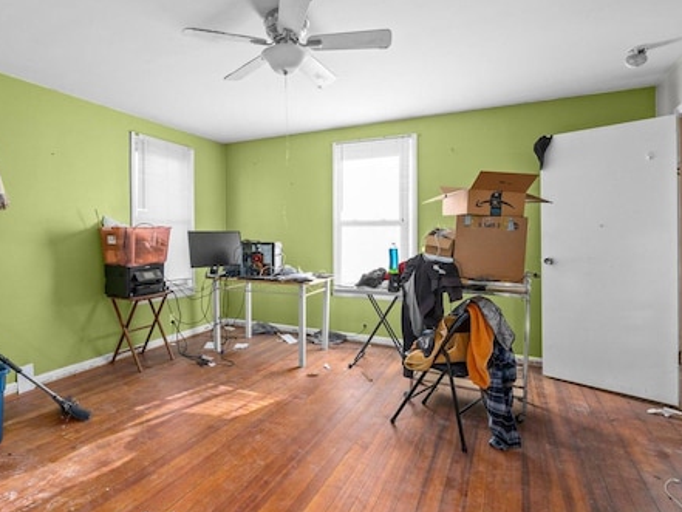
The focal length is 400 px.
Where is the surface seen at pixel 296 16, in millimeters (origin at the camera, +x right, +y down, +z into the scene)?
(-234, -1200, 1914)

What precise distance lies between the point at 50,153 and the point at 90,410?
2.19 m

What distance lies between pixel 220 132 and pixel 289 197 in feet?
3.90

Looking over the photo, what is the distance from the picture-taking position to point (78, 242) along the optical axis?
3.41m

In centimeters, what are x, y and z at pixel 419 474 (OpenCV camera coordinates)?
(40, 116, 225)

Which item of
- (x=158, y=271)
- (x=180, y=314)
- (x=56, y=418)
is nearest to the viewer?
(x=56, y=418)

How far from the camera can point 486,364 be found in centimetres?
256

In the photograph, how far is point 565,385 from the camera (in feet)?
12.0

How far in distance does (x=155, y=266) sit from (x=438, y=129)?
327cm

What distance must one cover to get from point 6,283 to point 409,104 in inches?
154

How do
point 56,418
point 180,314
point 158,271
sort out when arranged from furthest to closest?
point 180,314
point 158,271
point 56,418

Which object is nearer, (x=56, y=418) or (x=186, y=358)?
(x=56, y=418)

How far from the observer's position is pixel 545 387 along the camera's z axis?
11.8 ft

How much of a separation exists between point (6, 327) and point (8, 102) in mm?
1802

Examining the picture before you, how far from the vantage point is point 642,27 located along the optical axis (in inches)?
106

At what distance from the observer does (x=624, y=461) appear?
8.34 ft

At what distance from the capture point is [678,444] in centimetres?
280

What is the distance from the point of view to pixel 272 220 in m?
5.18

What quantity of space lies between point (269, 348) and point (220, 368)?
0.77 metres

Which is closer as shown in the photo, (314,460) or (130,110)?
(314,460)

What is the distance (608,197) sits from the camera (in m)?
3.48

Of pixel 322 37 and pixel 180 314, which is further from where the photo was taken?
pixel 180 314

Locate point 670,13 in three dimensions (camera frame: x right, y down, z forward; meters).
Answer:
(1.88, -1.42, 2.54)
